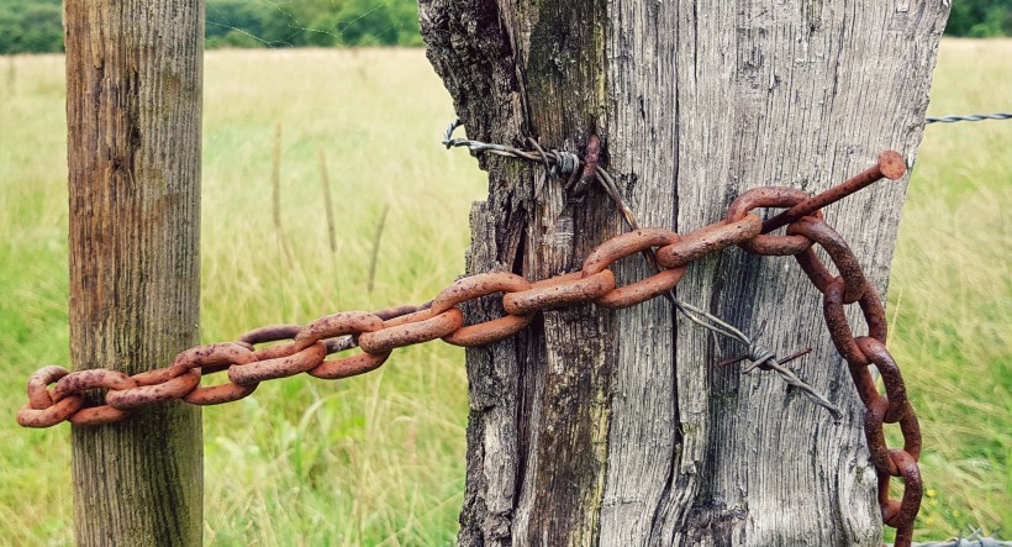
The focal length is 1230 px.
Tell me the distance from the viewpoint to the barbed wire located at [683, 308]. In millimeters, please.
600 mm.

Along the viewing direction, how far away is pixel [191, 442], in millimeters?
678 mm.

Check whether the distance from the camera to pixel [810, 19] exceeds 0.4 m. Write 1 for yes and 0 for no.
1

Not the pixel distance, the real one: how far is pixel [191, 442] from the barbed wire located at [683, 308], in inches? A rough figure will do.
11 in.

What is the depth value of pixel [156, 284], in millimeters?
639 mm.

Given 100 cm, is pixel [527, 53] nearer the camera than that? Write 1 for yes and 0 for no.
1

